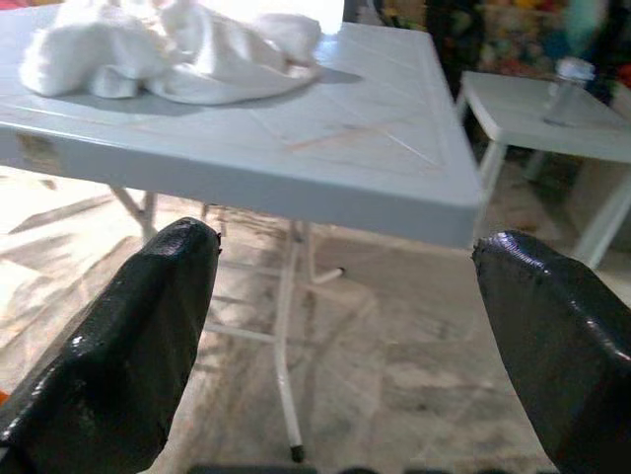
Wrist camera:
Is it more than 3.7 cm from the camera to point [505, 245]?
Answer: yes
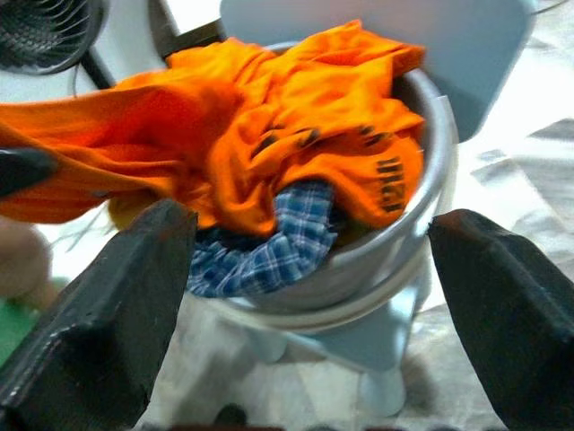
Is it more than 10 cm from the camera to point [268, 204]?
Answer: yes
